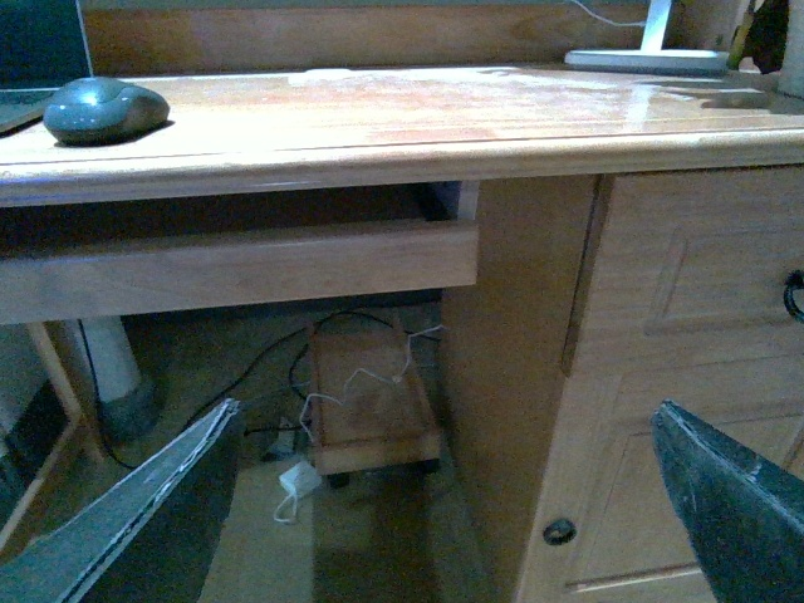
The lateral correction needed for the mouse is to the left.
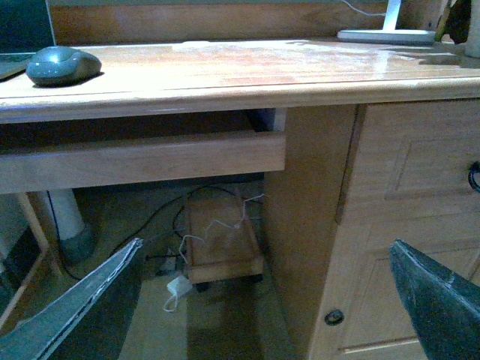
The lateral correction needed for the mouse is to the left.
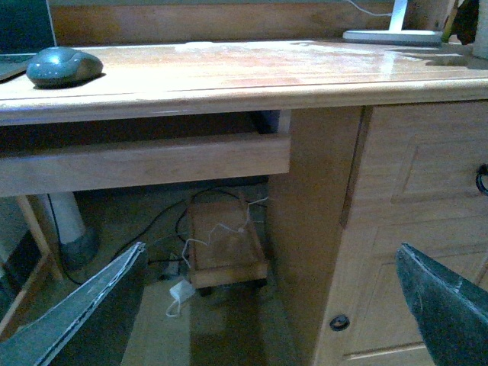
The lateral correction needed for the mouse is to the left.
